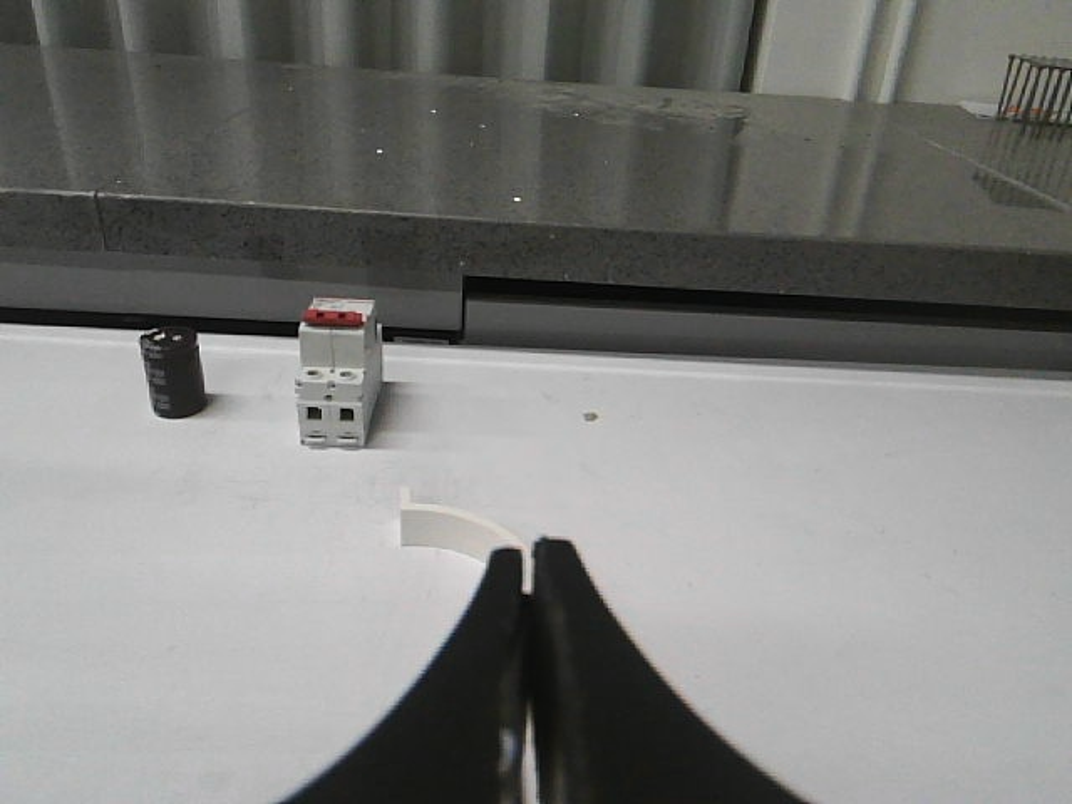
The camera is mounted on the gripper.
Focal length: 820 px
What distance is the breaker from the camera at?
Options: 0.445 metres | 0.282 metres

0.445 metres

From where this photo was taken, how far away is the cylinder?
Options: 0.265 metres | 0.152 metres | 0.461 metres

0.461 metres

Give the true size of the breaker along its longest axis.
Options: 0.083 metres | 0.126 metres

0.083 metres

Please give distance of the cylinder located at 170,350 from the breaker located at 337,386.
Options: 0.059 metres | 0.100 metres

0.100 metres

